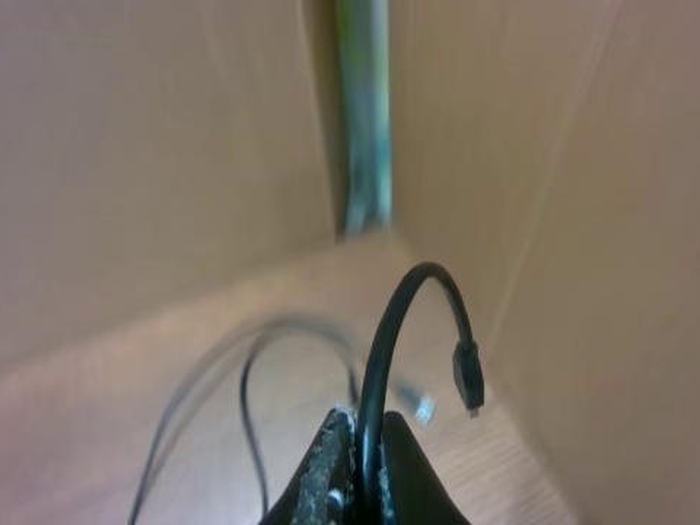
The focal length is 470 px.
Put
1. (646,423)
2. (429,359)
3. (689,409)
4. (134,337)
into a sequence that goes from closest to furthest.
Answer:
1. (689,409)
2. (646,423)
3. (429,359)
4. (134,337)

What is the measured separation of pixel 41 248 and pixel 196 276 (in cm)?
15.0

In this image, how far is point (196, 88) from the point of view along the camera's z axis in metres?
0.385

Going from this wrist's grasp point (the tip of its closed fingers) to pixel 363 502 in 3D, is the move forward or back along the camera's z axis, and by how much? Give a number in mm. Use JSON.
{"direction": "back", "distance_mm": 25}

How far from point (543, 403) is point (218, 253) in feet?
1.187

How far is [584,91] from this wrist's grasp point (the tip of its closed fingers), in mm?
204

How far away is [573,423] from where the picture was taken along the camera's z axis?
1.150 feet

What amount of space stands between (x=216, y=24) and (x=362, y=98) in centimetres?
17.0

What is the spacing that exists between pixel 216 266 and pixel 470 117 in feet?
1.102

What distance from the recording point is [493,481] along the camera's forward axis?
0.421m

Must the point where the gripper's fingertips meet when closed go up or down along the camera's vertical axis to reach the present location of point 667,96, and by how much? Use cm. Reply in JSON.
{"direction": "up", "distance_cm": 10.1}

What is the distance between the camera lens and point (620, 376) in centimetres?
27.6

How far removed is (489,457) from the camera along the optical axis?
43.4 cm

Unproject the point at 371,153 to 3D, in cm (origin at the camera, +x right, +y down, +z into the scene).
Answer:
(2.5, -12.2, 53.1)

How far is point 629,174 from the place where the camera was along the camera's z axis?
21.4cm

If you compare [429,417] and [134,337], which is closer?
[429,417]

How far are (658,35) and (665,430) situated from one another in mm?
208

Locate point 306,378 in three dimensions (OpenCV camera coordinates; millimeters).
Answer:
(-44, 121, 499)

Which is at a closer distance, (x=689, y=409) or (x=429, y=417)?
(x=689, y=409)

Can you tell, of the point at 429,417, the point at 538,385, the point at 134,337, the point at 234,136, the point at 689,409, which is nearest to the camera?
the point at 689,409

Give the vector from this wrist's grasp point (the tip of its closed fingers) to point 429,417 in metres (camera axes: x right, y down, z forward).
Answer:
(0.073, 0.118, 0.366)

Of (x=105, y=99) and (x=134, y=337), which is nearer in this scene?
(x=105, y=99)

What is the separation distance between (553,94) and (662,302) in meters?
0.120

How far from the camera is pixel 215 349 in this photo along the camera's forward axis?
528 mm

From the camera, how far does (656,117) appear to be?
19.0 cm

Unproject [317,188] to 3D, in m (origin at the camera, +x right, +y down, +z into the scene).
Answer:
(-0.035, -0.080, 0.518)

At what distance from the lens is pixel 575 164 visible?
24.7cm
